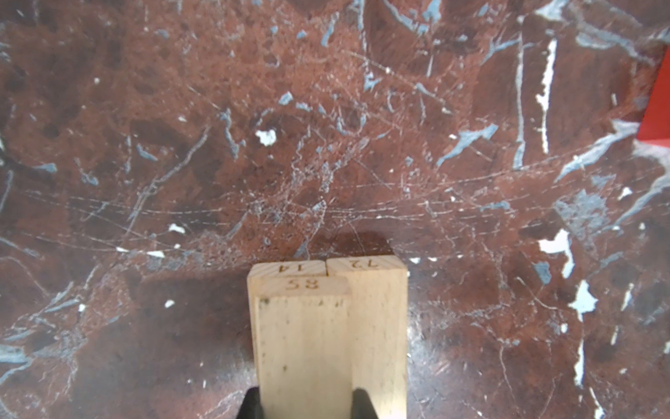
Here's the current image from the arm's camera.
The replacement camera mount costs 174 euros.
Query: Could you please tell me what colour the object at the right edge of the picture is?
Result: The object at the right edge is red.
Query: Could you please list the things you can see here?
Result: Three numbered wooden blocks, dark gripper tips, a red object, a marbled surface
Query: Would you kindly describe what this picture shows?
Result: Three pale wooden blocks with numbers on their ends sit between dark gripper tips, on a reddish-brown marbled surface with white and grey marks.
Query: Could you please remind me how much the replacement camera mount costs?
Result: 174 euros
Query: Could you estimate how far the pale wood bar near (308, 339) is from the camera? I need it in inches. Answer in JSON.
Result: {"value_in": 3.1}
